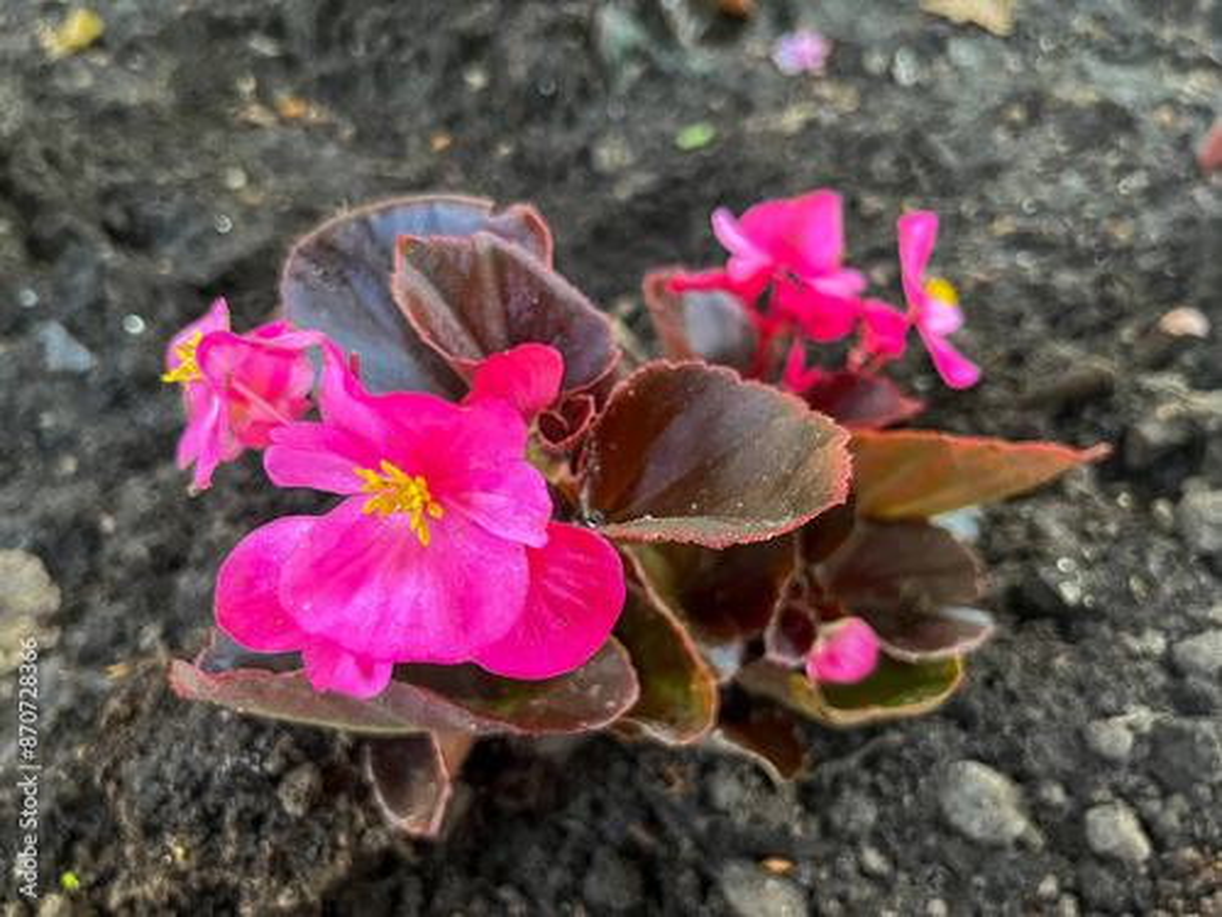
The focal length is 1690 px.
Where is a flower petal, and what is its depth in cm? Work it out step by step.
Position in the image: (404, 585)
Endpoints: (284, 575), (524, 595)
Size in pixels = √((524 − 284)² + (595 − 575)²) = 241 px
True size ≈ 2.4 cm
Depth = focal length × true size ÷ size in pixels = 1690 × 2.4 ÷ 241 = 16.8 cm
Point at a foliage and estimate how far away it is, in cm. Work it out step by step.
Position in the image: (592, 492)
Endpoints: (204, 485), (1091, 456)
Size in pixels = √((1091 − 204)² + (485 − 456)²) = 887 px
True size ≈ 10.2 cm
Depth = focal length × true size ÷ size in pixels = 1690 × 10.2 ÷ 887 = 19.4 cm
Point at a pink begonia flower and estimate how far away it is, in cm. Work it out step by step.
Position in the image: (419, 546)
Endpoints: (248, 536), (619, 580)
Size in pixels = √((619 − 248)² + (580 − 536)²) = 374 px
True size ≈ 3.7 cm
Depth = focal length × true size ÷ size in pixels = 1690 × 3.7 ÷ 374 = 16.7 cm
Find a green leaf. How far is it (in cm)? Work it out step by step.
Position in the image: (431, 700)
Endpoints: (177, 690), (636, 695)
Size in pixels = √((636 − 177)² + (695 − 690)²) = 459 px
True size ≈ 5.0 cm
Depth = focal length × true size ÷ size in pixels = 1690 × 5.0 ÷ 459 = 18.4 cm
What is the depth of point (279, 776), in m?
0.208
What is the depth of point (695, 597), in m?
0.214
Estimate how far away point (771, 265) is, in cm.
21.0
